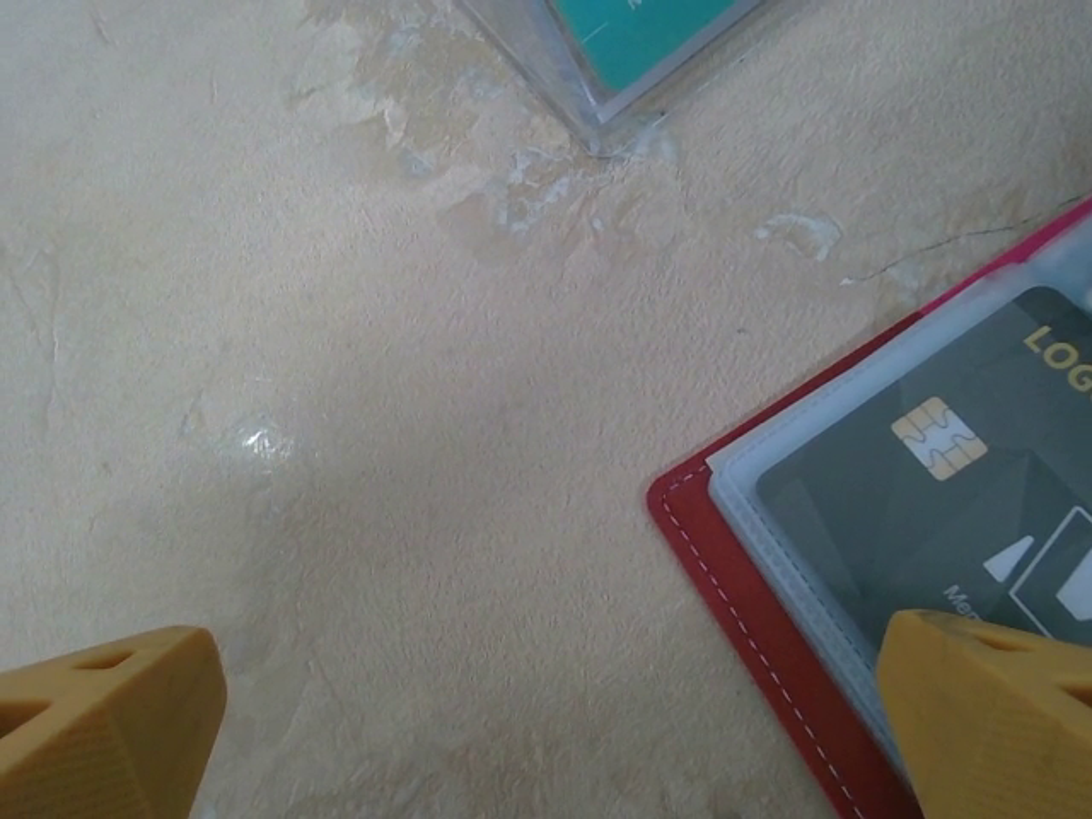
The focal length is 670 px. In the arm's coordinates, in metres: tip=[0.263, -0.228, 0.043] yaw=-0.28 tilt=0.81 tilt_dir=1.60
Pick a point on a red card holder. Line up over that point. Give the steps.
Red card holder: pixel (862, 785)
Where the gripper would land: (591, 641)
Error right in the image ≈ 0.042 m
Error up in the image ≈ -0.019 m
Image right, in the arm's axes = (cos(yaw), sin(yaw)) = (cos(-0.28), sin(-0.28)) = (0.961, -0.276)
Image up, in the arm's axes = (-sin(yaw), cos(yaw)) = (0.276, 0.961)
Move = error right × image right + error up × image up = 0.042 × (0.961, -0.276) + (-0.019) × (0.276, 0.961) = (0.035, -0.030) m
Target = tip + move = (0.263, -0.228) + (0.035, -0.030) = (0.298, -0.258) m
Distance to move = √(0.035² + (-0.030)²) = 0.046 m
Lined up before the move (within 0.02 m)? 0.046 ≥ 0.02, so no
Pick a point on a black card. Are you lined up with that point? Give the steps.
Black card: pixel (942, 499)
Where the gripper would land: (591, 641)
Error right in the image ≈ 0.056 m
Error up in the image ≈ 0.021 m
Image right, in the arm's axes = (cos(yaw), sin(yaw)) = (cos(-0.28), sin(-0.28)) = (0.961, -0.276)
Image up, in the arm's axes = (-sin(yaw), cos(yaw)) = (0.276, 0.961)
Move = error right × image right + error up × image up = 0.056 × (0.961, -0.276) + 0.021 × (0.276, 0.961) = (0.060, 0.005) m
Target = tip + move = (0.263, -0.228) + (0.060, 0.005) = (0.323, -0.223) m
Distance to move = √(0.060² + 0.005²) = 0.060 m
Lined up (within 0.02 m)? 0.060 ≥ 0.02, so no
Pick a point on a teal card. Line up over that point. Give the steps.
Teal card: pixel (623, 38)
Where the gripper would land: (591, 641)
Error right in the image ≈ 0.013 m
Error up in the image ≈ 0.115 m
Image right, in the arm's axes = (cos(yaw), sin(yaw)) = (cos(-0.28), sin(-0.28)) = (0.961, -0.276)
Image up, in the arm's axes = (-sin(yaw), cos(yaw)) = (0.276, 0.961)
Move = error right × image right + error up × image up = 0.013 × (0.961, -0.276) + 0.115 × (0.276, 0.961) = (0.044, 0.107) m
Target = tip + move = (0.263, -0.228) + (0.044, 0.107) = (0.307, -0.121) m
Distance to move = √(0.044² + 0.107²) = 0.116 m
Lined up before the move (within 0.02 m)? 0.116 ≥ 0.02, so no
